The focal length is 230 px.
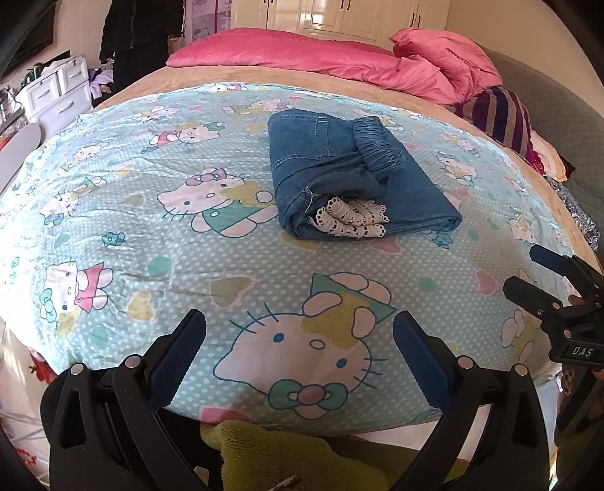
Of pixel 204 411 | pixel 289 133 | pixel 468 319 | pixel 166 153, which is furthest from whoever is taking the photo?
pixel 166 153

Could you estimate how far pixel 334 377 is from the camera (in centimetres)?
13.3

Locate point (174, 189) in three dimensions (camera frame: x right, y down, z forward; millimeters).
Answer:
(-137, -64, 220)

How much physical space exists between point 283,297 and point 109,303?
0.14 m

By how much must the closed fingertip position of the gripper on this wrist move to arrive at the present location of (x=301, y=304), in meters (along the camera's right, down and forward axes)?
(0.001, 0.004, 0.026)

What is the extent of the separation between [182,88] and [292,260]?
2.072 ft

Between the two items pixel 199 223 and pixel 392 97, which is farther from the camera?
pixel 392 97

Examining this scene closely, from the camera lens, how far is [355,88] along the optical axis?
57.7 cm

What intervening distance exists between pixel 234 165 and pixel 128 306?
0.19m

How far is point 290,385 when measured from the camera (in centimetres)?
12.9

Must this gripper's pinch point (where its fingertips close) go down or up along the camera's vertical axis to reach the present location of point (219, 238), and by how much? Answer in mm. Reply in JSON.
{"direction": "up", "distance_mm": 43}

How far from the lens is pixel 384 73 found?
63.0 centimetres

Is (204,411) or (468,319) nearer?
(204,411)

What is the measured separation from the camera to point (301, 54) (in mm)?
671

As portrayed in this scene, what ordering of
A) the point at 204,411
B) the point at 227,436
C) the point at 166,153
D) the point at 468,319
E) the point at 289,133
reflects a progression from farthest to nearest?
the point at 166,153 → the point at 289,133 → the point at 468,319 → the point at 204,411 → the point at 227,436

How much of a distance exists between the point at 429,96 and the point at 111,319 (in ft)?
3.65

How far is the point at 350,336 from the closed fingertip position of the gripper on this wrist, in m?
0.05

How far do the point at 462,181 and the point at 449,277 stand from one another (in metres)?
0.22

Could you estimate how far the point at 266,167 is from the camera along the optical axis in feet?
0.84

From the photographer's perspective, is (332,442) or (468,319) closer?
(332,442)

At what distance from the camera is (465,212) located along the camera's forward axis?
0.24 meters

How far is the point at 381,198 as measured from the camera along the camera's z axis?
21.8cm

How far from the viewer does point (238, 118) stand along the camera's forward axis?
343mm

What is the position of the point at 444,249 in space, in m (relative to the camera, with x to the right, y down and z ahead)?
(0.142, 0.001, 0.197)

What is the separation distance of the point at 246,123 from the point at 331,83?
44.3 centimetres

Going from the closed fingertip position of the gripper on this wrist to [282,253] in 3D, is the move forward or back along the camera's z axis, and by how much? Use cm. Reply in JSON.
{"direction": "forward", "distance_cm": 5.1}

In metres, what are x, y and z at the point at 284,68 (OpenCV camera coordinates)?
(-0.060, -0.706, 0.710)
